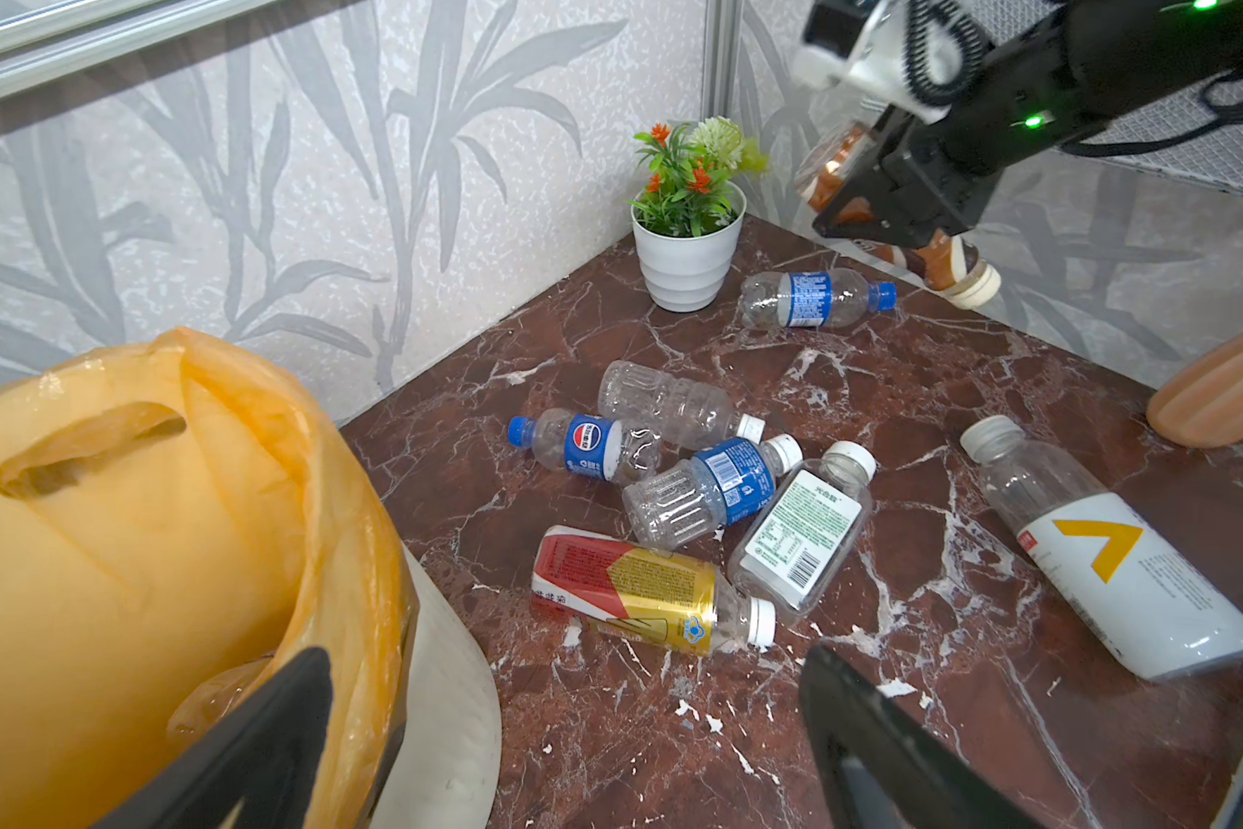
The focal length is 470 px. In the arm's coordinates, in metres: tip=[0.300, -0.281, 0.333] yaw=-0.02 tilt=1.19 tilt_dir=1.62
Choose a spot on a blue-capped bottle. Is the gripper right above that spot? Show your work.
Blue-capped bottle: at (601, 449)
Spot straight below the gripper: (634, 797)
Gap right in the picture ≈ -0.002 m
Gap up in the picture ≈ 0.242 m
Picture right, in the arm's axes = (cos(yaw), sin(yaw)) = (cos(-0.02), sin(-0.02)) = (1.000, -0.020)
Picture up, in the arm's axes = (-sin(yaw), cos(yaw)) = (0.020, 1.000)
Move = gap right × picture right + gap up × picture up = -0.002 × (1.000, -0.020) + 0.242 × (0.020, 1.000) = (0.003, 0.242) m
Target = tip + move = (0.300, -0.281) + (0.003, 0.242) = (0.303, -0.039) m
Distance to move = √(0.003² + 0.242²) = 0.242 m
Lined up (within 0.02 m)? 0.242 ≥ 0.02, so no
